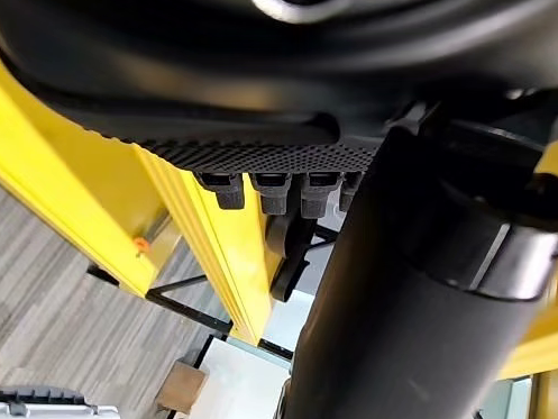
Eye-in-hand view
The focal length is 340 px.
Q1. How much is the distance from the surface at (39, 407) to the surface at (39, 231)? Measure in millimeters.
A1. 598 mm

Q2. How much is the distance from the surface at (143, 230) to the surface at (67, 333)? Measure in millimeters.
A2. 470 mm

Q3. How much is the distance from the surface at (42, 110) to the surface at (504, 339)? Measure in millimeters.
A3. 711 mm

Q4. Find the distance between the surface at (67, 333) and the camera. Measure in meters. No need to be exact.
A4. 1.09 m

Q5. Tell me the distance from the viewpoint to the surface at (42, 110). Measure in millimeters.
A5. 597 mm

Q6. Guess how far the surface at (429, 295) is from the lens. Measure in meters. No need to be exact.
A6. 0.06 m

